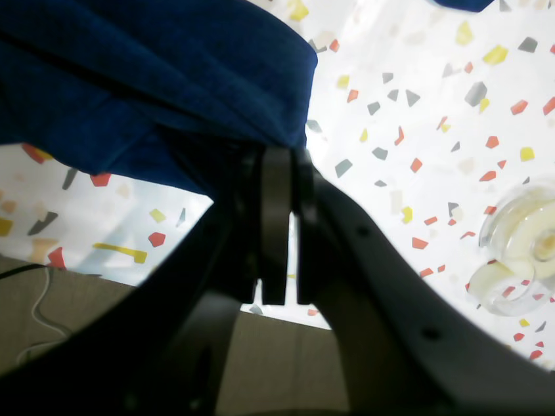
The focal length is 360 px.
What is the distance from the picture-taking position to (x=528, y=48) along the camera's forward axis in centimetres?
21.0

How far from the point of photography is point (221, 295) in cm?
7.6

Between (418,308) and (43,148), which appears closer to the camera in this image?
(418,308)

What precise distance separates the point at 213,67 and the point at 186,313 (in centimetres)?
13.6

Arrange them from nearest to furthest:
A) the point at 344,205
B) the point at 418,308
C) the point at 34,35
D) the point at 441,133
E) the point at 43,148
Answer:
1. the point at 418,308
2. the point at 344,205
3. the point at 34,35
4. the point at 43,148
5. the point at 441,133

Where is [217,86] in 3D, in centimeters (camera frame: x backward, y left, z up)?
(-16.7, 2.8, 5.6)

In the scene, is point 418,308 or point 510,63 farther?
point 510,63

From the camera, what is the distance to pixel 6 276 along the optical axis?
0.968 metres

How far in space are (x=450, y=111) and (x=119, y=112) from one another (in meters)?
0.187

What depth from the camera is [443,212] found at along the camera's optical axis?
24.7cm

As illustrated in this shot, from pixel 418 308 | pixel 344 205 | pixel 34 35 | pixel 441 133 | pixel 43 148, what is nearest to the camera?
pixel 418 308

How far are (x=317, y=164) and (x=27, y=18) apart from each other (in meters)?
0.153

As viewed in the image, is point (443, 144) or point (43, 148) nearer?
point (43, 148)

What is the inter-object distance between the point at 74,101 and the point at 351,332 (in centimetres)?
15.9

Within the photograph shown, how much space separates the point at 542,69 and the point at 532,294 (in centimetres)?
16.4

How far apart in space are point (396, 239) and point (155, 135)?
17.0 centimetres

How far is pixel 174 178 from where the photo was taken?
7.90 inches

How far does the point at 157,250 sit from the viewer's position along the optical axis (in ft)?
0.713

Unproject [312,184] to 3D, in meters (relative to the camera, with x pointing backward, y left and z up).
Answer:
(-0.093, -0.009, 0.006)

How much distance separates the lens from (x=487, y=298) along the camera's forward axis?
0.876 feet

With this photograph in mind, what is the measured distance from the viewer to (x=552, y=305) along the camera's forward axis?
0.301m

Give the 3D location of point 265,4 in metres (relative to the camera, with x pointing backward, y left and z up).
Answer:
(-0.179, 0.006, 0.102)

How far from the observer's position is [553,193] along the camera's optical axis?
25.4 centimetres
